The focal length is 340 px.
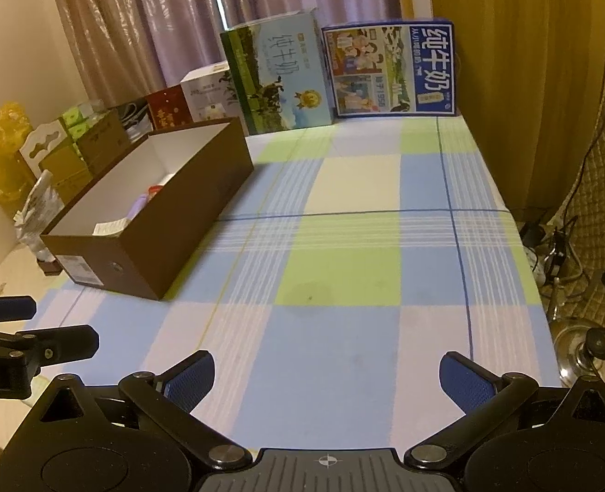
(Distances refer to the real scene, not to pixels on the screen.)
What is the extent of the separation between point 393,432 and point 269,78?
0.70 m

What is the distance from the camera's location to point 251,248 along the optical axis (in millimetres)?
492

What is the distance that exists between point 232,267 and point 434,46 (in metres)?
0.59

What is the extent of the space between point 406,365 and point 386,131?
20.71 inches

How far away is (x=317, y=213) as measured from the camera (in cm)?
52.1

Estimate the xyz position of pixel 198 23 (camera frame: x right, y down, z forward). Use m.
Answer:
(-0.530, -1.106, 1.399)

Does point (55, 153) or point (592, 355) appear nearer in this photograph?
point (592, 355)

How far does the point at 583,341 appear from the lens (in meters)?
0.39

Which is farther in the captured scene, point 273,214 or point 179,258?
point 273,214

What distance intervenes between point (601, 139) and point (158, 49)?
1.90 m

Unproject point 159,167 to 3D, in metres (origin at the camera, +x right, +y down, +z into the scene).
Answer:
(-0.327, -0.182, 0.732)

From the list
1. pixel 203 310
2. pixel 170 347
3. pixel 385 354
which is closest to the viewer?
pixel 385 354

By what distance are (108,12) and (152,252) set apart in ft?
6.04

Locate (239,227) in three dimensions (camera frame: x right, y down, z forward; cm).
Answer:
(-9.9, -2.9, 53.7)

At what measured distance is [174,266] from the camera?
0.47 metres

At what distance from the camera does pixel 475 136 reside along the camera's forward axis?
0.81m

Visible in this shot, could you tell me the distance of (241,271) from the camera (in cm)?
45.9

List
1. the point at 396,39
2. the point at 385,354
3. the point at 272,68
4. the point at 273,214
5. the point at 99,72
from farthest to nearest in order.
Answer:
1. the point at 99,72
2. the point at 272,68
3. the point at 396,39
4. the point at 273,214
5. the point at 385,354

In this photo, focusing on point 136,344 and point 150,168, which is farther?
point 150,168

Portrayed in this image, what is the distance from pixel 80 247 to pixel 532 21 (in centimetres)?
102.6

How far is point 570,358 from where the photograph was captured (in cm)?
38.6

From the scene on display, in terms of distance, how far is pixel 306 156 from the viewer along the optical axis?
0.66 meters

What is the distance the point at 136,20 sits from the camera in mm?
1367
